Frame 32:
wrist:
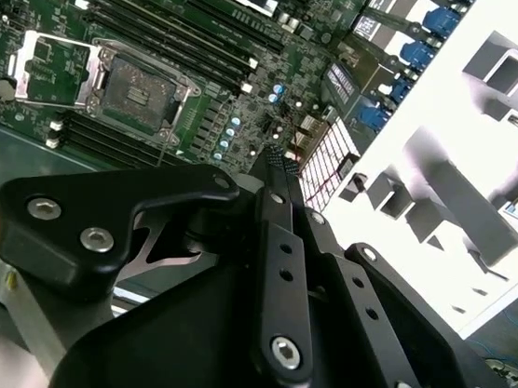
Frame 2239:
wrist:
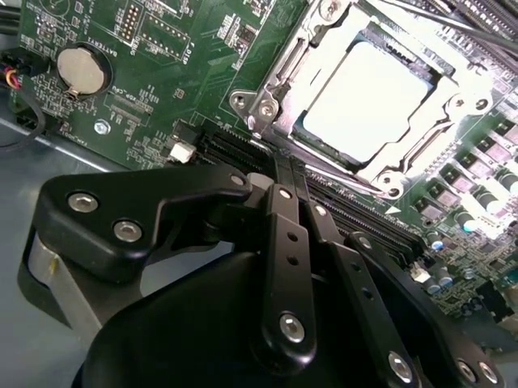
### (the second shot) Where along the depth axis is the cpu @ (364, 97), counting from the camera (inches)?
5.4

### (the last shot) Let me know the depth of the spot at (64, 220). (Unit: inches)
2.6

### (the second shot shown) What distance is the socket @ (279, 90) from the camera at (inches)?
5.5

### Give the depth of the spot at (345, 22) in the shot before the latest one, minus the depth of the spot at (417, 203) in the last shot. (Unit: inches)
5.4

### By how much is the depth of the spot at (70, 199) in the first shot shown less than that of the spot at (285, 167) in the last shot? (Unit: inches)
2.5

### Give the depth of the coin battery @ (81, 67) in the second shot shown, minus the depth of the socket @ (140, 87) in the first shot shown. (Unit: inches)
-7.8

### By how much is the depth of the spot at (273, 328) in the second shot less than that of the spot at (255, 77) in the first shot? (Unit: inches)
10.5

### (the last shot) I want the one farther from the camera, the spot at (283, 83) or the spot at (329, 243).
spot at (283, 83)

